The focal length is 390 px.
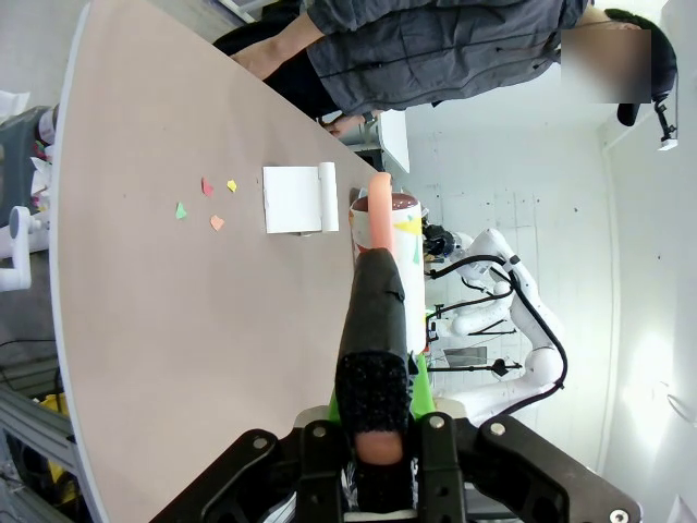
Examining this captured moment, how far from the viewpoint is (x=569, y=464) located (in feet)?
0.260

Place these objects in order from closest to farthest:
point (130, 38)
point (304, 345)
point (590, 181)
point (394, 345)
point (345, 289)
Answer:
point (394, 345)
point (130, 38)
point (304, 345)
point (345, 289)
point (590, 181)

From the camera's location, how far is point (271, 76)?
0.779 m

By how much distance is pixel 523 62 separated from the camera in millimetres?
723

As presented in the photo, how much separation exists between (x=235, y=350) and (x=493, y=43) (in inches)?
29.66

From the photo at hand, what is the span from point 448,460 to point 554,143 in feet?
13.999

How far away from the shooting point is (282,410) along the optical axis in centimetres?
59.9

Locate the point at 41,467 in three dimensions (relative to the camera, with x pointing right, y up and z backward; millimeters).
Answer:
(-657, -388, -560)

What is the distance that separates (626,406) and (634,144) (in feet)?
7.876

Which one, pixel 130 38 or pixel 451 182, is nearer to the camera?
pixel 130 38

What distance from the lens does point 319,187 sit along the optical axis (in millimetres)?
593

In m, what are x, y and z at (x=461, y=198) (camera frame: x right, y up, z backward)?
(1.095, 0.872, -3.974)

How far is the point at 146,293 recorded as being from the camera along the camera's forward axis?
345 millimetres

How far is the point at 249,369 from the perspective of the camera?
518mm

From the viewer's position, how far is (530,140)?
363.8 centimetres

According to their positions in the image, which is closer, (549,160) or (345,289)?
(345,289)

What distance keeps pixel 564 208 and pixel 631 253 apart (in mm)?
851

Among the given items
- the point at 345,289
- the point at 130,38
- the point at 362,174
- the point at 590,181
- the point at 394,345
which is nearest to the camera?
the point at 394,345

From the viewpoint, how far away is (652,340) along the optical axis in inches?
100.95

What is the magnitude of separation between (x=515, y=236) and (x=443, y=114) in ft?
4.760

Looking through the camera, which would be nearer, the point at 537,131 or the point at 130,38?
the point at 130,38

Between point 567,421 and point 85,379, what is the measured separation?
4.410 metres

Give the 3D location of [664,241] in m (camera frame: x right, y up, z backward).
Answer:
(2.334, 0.307, -2.331)
